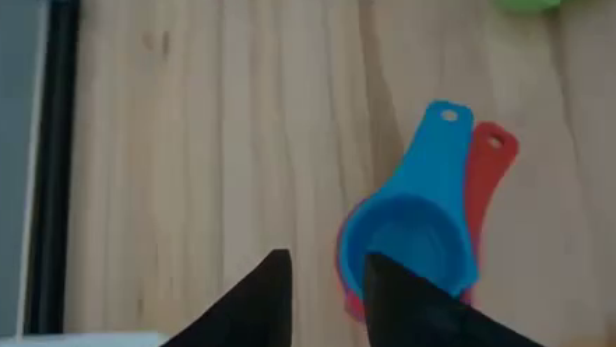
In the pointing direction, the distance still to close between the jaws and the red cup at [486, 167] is 7 in.
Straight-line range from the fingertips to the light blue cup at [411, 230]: 7 in.
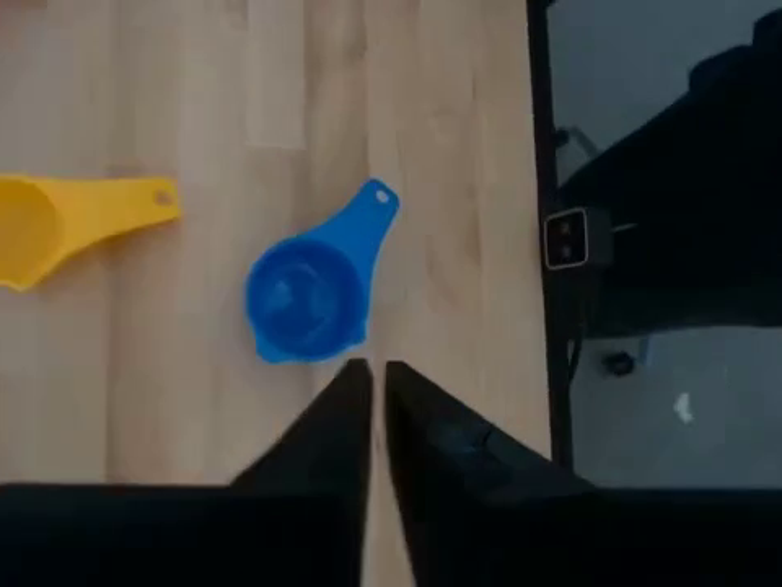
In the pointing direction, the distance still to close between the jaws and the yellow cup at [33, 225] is 9 in.
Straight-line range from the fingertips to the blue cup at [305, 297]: 11 in.
